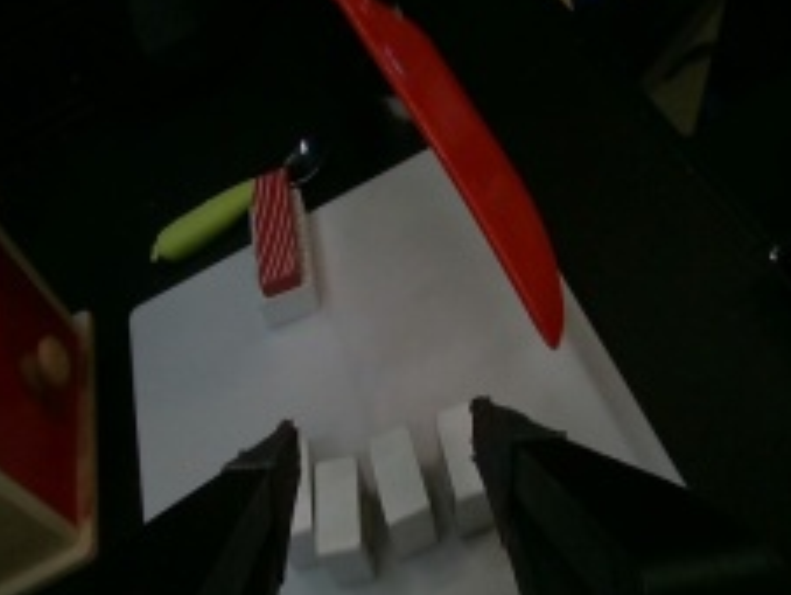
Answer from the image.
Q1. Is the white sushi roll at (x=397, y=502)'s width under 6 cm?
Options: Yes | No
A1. Yes

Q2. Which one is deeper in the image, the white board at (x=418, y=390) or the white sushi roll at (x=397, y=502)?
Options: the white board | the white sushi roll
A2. the white board

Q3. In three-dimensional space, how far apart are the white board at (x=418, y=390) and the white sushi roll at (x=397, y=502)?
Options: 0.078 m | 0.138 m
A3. 0.078 m

